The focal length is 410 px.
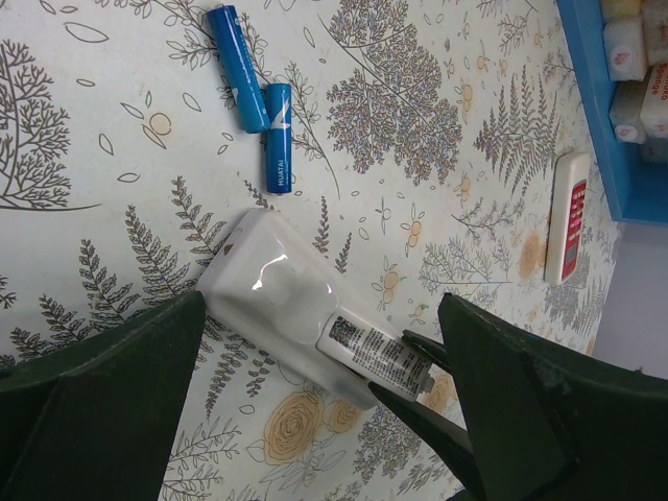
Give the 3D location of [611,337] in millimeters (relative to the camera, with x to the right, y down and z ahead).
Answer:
(479, 140, 680)

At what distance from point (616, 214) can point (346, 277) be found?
1.728 feet

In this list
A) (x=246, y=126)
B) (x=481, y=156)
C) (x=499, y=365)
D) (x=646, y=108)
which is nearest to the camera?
(x=499, y=365)

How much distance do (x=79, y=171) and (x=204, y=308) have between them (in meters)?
0.062

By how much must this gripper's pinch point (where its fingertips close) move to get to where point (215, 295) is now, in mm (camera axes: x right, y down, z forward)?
(-40, -2, 3)

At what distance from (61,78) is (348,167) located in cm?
12.3

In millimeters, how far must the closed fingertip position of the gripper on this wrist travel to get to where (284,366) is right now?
66

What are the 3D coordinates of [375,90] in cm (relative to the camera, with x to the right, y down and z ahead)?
(2.5, -8.3, 20.6)

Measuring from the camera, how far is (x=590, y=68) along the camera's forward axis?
37.2 centimetres

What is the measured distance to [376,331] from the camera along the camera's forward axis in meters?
0.189

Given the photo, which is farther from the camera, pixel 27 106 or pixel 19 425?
pixel 27 106

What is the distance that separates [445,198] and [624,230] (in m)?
0.548

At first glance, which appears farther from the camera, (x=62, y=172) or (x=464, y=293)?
(x=464, y=293)

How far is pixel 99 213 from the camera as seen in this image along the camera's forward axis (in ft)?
0.432

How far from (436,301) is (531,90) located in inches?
7.50

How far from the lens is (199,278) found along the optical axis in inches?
6.29

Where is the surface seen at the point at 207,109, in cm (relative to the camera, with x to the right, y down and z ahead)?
(-4.3, -5.3, 14.9)

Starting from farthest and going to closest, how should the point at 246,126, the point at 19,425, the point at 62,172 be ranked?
the point at 246,126
the point at 62,172
the point at 19,425

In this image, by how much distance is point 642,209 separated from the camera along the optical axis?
0.554m

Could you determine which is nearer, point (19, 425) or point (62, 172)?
point (19, 425)

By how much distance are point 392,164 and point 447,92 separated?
0.065 meters

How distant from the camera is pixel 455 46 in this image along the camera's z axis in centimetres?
24.4

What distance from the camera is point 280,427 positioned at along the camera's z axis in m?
0.207

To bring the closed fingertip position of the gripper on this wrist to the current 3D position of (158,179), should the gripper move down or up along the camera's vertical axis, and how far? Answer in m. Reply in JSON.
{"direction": "up", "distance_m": 0.044}

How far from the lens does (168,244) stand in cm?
15.0

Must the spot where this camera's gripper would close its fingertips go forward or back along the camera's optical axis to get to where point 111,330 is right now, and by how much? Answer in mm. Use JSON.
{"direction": "back", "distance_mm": 45}

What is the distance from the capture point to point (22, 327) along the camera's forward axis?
0.123 meters
